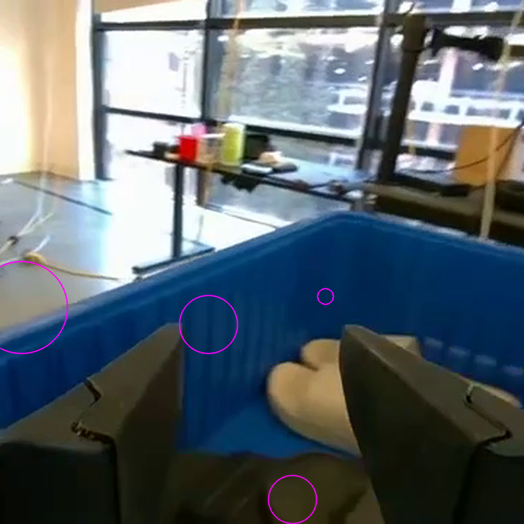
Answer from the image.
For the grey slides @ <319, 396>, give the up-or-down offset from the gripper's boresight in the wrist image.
25.2 centimetres down
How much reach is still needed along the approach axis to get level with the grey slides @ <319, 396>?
33.6 centimetres
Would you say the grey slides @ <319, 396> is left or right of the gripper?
Right
